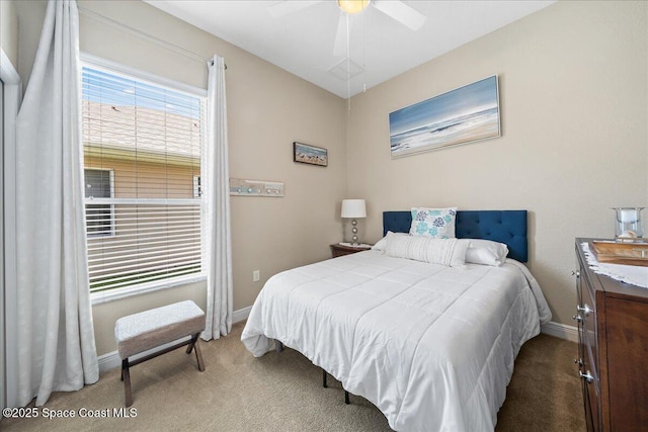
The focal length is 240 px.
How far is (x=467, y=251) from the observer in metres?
2.21

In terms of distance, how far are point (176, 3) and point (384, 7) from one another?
1706 mm

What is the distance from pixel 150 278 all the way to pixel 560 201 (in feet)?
11.7

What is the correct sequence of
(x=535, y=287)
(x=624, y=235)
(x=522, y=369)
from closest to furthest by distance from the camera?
(x=624, y=235)
(x=522, y=369)
(x=535, y=287)

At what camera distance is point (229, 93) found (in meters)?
2.49

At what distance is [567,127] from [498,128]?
48 cm

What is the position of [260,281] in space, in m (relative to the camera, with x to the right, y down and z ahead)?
(-0.72, 0.75, 2.76)

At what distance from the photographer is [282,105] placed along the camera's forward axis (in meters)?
2.95

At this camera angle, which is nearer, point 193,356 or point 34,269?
point 34,269

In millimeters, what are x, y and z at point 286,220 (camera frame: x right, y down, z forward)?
(-468, 50, 2996)

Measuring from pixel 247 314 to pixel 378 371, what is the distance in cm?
193

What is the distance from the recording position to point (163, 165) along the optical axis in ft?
7.01

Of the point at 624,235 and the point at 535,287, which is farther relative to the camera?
the point at 535,287

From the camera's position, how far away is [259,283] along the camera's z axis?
2.76m

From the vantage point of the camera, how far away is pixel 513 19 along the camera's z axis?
7.38 ft

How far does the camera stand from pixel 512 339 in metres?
1.57

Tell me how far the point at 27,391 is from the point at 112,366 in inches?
16.7

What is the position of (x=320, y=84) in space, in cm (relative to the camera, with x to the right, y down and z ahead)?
(-5, -180, 332)

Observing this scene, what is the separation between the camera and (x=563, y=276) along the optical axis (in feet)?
6.90

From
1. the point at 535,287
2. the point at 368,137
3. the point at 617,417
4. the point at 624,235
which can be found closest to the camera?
the point at 617,417

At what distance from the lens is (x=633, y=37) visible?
1773 millimetres

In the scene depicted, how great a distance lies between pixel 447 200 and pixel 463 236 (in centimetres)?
43

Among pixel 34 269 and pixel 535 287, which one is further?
pixel 535 287
